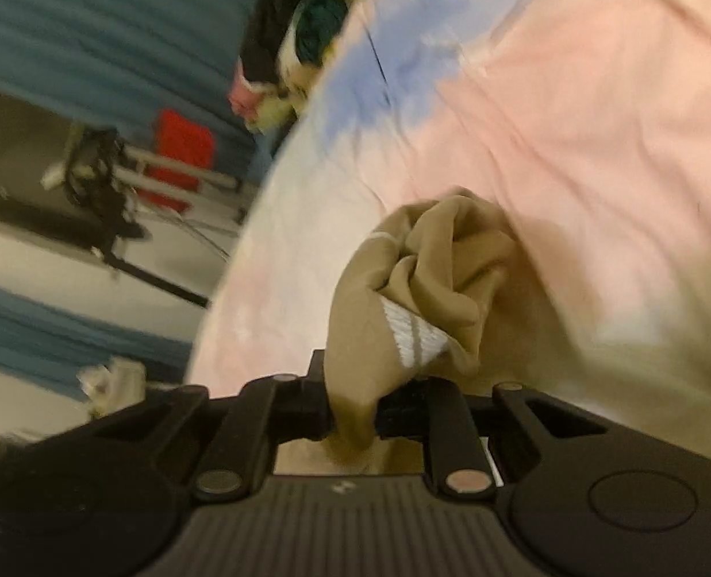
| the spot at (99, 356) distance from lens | 178 cm |
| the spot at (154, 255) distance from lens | 174 cm |
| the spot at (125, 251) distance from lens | 169 cm |
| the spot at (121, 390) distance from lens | 161 cm |
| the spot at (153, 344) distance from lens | 190 cm |
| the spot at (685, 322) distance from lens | 15 cm |
